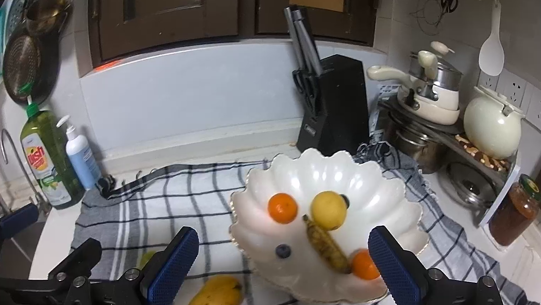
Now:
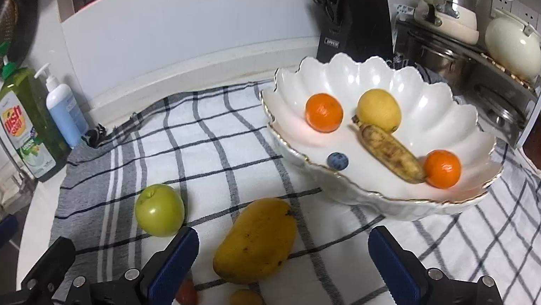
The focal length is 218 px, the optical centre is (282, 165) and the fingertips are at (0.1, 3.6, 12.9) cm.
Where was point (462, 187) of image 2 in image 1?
[379, 282]
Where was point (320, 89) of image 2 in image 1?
[284, 186]
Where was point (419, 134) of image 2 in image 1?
[366, 227]
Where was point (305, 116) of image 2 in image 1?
[268, 210]
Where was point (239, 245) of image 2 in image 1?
[203, 301]
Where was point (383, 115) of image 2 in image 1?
[327, 217]
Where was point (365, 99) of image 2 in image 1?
[316, 202]
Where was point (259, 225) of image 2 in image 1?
[216, 292]
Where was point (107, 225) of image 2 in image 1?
[116, 266]
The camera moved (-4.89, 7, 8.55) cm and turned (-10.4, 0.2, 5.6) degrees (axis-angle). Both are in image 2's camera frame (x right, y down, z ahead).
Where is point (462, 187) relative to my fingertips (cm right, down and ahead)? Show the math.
In image 1: (379, 282)
Lens distortion: too large to triangulate
Depth by eye ≈ 16.5 cm
Right of the camera ≈ 18.3 cm
Down from the camera ≈ 2.3 cm
Offset = (right, down, depth) - fingertips = (18.3, 2.3, 16.5) - (0.1, 3.6, 12.9) = (18.2, -1.3, 3.6) cm
Between the fingers? no
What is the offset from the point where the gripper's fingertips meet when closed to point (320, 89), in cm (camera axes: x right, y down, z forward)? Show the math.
In image 1: (284, 186)
Lens distortion: small
With the camera's turn undone = (284, 186) rotated by (10.4, -0.2, -5.6) degrees = (283, 146)
Parallax in y = 146 - 89 = 57 px
Pixels from centre = 146 - 165 = -19 px
Depth = (focal length * move down - pixels from centre * move ahead) / parallax = (218 * 7 - (-19) * 8.55) / 57 = (1526 - (-162.45)) / 57 = 1688.45 / 57 = 29.6 cm
Right of the camera ≈ 5.3 cm
Down from the camera ≈ -10.9 cm
Offset = (right, down, depth) - fingertips = (5.3, -10.9, 29.6) - (0.1, 3.6, 12.9) = (5.2, -14.5, 16.7) cm
Between the fingers? no
